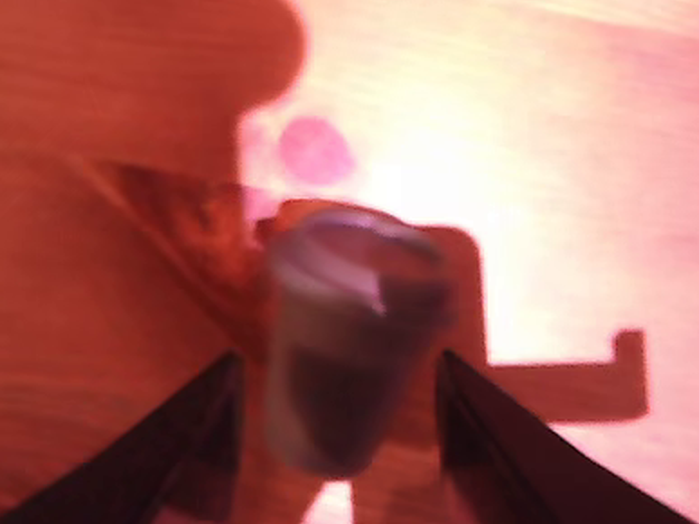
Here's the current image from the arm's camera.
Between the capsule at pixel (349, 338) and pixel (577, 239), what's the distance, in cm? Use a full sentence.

A string stretched from the capsule at pixel (349, 338) to pixel (577, 239) would measure 5.9 cm.

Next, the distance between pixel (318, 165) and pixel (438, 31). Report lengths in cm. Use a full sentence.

In the real scene, pixel (318, 165) and pixel (438, 31) are separated by 3.7 cm, point to point.

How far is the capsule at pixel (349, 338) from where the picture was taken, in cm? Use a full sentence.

The scene depth at the capsule at pixel (349, 338) is 14.0 cm.

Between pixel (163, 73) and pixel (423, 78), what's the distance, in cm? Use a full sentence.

Between pixel (163, 73) and pixel (423, 78), the distance is 5.2 cm.

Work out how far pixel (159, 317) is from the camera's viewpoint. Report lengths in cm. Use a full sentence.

From the lens, pixel (159, 317) is about 16.5 cm away.

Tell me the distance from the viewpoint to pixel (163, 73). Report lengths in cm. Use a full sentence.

The range from the camera to pixel (163, 73) is 16.1 cm.

